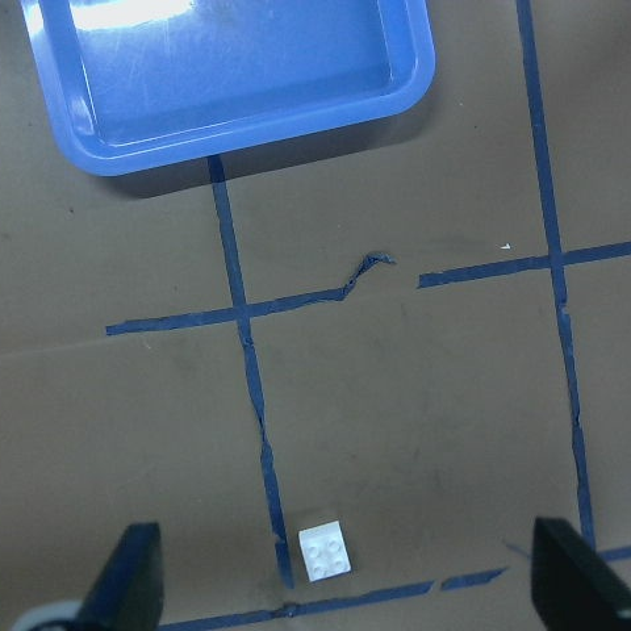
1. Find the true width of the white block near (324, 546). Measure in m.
0.031 meters
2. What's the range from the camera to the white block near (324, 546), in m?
0.452 meters
